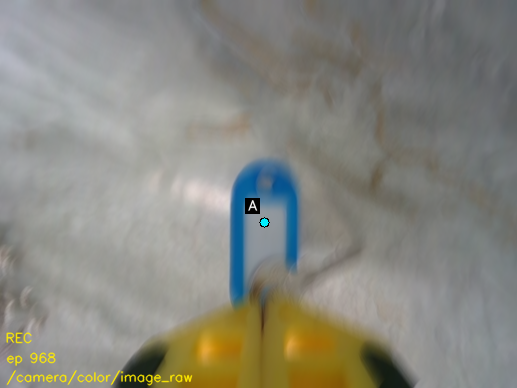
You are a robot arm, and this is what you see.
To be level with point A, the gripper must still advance 0.026m.
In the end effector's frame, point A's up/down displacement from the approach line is 0.016m up.
